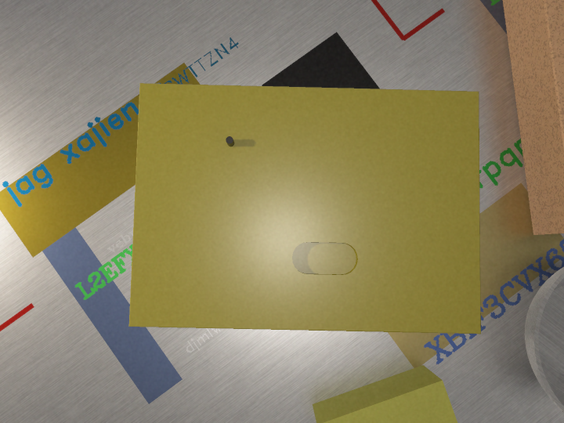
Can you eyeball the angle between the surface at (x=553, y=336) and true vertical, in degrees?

90

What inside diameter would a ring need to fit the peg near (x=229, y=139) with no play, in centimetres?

0.4

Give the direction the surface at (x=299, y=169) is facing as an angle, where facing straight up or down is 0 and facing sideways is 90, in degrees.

0

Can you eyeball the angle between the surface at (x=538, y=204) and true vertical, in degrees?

0

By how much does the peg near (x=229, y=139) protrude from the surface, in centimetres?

0.9

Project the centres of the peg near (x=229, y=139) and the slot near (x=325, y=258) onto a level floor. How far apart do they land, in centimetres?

8.8

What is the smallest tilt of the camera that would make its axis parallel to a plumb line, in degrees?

4

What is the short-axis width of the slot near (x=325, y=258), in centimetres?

1.9

